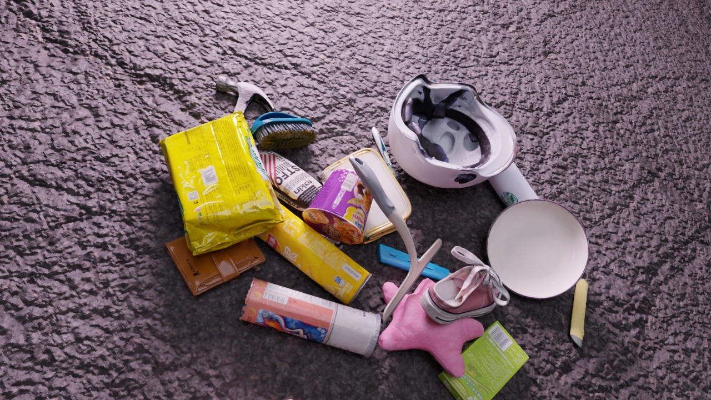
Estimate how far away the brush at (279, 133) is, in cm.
97.3
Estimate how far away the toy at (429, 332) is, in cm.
87.1
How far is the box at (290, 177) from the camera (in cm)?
92.8
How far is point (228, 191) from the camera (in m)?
0.805
